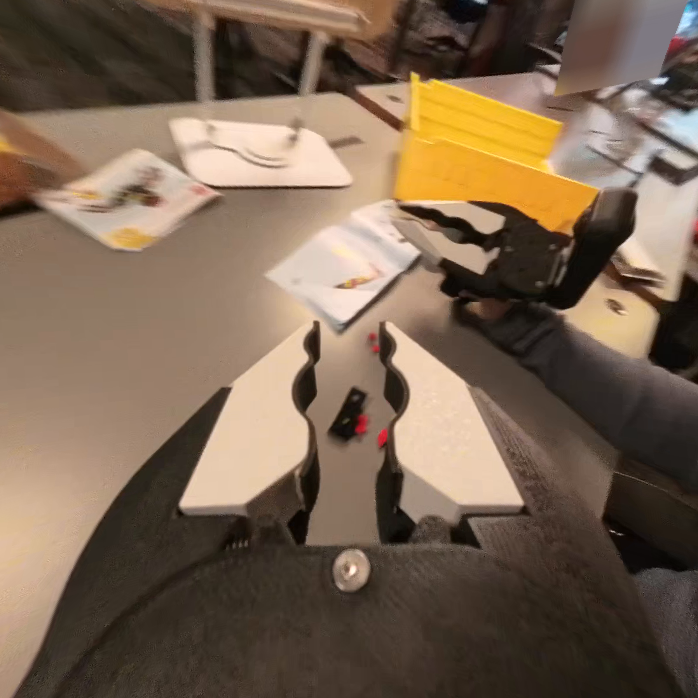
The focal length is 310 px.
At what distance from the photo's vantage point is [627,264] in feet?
1.740

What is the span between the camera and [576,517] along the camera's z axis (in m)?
0.060

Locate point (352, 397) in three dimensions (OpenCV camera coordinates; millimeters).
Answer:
(4, 44, 273)

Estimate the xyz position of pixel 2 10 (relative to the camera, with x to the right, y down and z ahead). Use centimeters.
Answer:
(-203.0, -197.7, 194.4)

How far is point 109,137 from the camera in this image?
16.07 inches

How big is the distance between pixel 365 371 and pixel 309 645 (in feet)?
0.866

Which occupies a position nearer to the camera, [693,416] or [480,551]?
[480,551]

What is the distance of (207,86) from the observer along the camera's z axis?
1.299 feet

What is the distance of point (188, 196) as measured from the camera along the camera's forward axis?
368mm

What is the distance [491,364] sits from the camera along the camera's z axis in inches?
13.82

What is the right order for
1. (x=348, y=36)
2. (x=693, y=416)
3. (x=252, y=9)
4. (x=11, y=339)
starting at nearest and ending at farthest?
(x=11, y=339) → (x=693, y=416) → (x=252, y=9) → (x=348, y=36)

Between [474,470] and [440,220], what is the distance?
11.57 inches

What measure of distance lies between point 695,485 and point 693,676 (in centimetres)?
18.0

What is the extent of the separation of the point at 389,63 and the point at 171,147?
123.46 inches

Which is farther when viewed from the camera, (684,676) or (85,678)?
(684,676)

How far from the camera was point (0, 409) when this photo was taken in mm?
213

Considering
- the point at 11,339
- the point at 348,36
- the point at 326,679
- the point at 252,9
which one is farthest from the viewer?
the point at 348,36

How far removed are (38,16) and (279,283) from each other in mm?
3143

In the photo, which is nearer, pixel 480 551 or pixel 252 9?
pixel 480 551

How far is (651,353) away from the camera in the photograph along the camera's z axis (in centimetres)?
91.1

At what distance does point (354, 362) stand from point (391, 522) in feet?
0.465

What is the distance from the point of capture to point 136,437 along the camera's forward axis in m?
0.223

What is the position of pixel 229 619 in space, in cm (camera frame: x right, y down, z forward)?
(-1.7, 3.9, 4.4)
